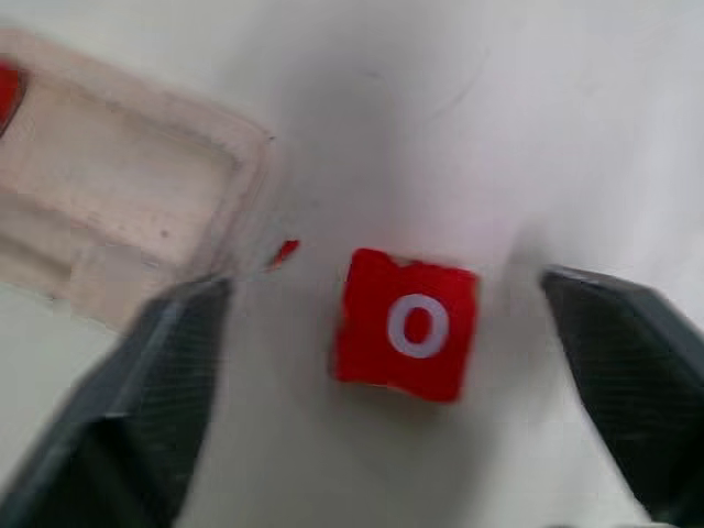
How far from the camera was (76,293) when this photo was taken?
0.107 meters

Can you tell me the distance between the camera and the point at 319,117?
0.385 ft

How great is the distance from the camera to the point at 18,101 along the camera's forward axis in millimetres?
114

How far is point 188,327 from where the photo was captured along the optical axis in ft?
0.243

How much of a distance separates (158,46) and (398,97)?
6.9cm

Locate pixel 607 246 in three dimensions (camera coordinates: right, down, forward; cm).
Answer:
(6.7, -0.4, 10.9)

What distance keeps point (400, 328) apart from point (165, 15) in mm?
109

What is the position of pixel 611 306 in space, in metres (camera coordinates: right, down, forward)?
(0.046, 0.007, 0.075)

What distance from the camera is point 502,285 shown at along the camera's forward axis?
107mm

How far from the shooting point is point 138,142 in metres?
0.111

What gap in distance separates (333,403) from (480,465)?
0.121ft

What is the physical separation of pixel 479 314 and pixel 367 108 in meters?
0.062

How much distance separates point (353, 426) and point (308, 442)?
0.036 feet

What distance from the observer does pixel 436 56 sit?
12.0 cm

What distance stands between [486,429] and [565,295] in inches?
1.46

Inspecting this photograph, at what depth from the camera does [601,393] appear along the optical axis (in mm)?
79

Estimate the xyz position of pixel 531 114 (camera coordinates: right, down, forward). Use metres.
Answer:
(0.050, -0.040, 0.117)

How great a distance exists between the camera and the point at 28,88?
0.114 metres
